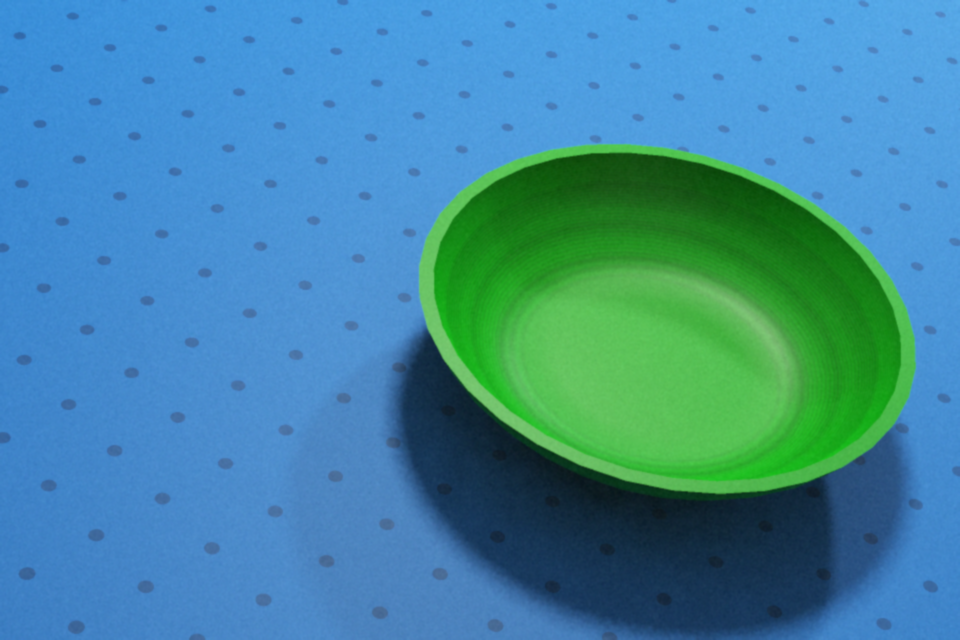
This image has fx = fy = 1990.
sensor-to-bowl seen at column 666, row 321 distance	0.424 m
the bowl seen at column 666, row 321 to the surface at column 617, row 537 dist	0.060 m
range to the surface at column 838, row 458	0.377 m
